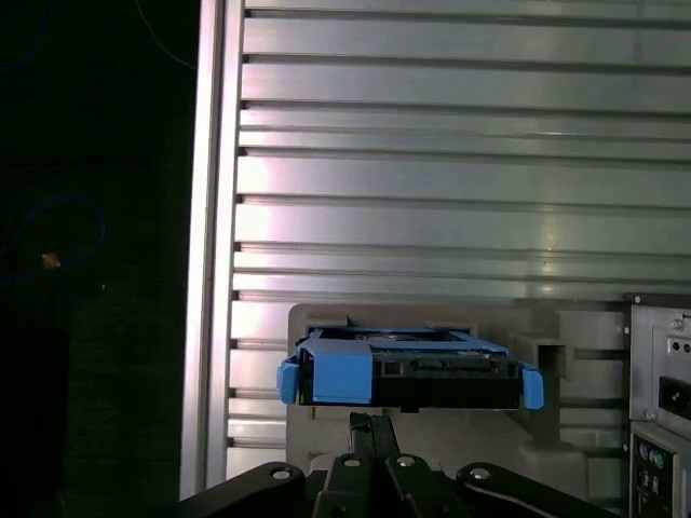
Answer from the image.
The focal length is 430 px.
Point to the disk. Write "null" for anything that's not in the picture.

<411, 366>

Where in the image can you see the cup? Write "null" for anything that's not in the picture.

null

